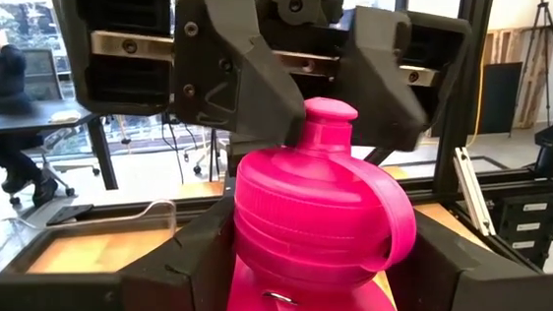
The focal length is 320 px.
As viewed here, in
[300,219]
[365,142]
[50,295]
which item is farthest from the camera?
[365,142]

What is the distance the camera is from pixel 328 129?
83 millimetres

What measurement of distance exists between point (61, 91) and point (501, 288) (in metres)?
3.356

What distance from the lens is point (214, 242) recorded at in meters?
0.078

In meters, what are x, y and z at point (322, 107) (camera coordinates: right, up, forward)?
(0.012, 0.012, 0.084)

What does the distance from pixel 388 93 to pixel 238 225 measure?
6.3cm

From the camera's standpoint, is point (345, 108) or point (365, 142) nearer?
point (345, 108)

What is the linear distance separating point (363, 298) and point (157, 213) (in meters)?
0.591

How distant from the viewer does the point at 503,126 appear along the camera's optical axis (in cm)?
340.2

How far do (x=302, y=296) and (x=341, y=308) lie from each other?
0.038 ft

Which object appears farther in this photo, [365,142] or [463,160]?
[463,160]

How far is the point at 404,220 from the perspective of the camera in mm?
76

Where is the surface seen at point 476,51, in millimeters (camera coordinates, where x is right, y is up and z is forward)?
(285, 148, 457)

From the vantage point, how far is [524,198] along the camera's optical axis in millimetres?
713

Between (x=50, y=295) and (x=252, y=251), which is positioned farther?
(x=252, y=251)

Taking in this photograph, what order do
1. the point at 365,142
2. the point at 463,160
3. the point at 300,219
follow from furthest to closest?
1. the point at 463,160
2. the point at 365,142
3. the point at 300,219

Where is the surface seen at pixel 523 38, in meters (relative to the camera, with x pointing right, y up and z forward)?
(2.424, 1.142, 3.153)

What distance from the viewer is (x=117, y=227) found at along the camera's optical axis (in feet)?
1.946

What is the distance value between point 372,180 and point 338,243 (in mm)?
17

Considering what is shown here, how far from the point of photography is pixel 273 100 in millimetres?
92

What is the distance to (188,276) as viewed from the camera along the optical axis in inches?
2.38

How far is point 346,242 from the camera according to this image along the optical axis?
77mm

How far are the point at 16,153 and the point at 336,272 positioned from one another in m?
3.034
